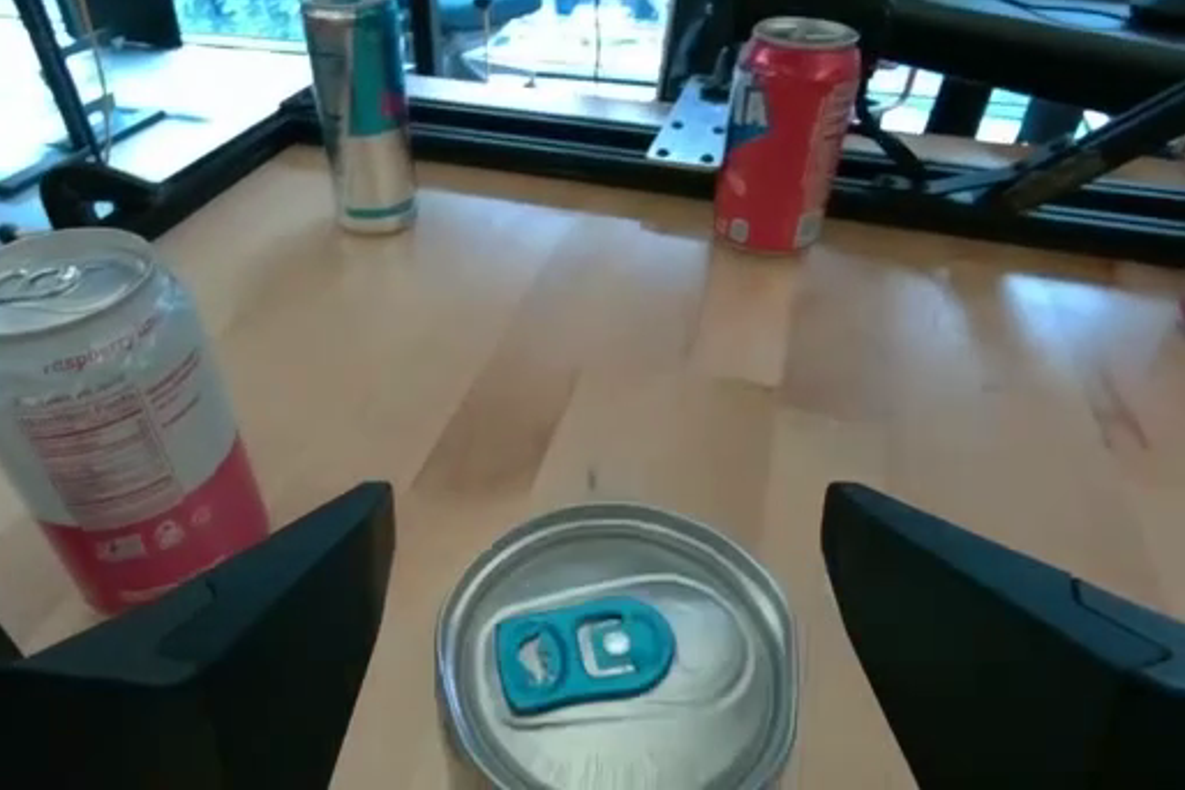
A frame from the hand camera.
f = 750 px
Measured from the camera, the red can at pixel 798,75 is 0.379 meters away.
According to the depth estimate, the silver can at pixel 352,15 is 0.390 meters from the camera.
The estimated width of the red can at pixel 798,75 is 0.060 meters.
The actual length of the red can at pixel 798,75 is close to 0.127 meters.
